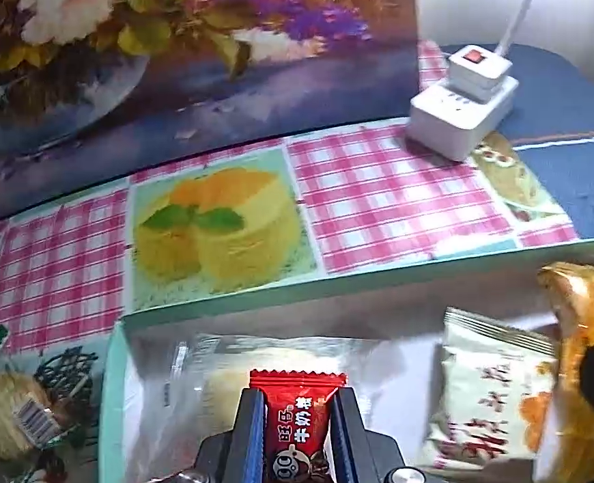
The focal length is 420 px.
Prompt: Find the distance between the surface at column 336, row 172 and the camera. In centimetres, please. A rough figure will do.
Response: 29 centimetres

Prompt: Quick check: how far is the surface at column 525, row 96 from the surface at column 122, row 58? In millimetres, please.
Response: 350 millimetres

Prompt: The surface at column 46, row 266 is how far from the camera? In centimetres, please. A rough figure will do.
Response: 27 centimetres

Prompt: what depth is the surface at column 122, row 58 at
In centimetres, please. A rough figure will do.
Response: 26 centimetres

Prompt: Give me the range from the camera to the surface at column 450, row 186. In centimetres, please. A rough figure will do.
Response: 28 centimetres

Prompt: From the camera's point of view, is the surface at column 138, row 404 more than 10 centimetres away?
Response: yes

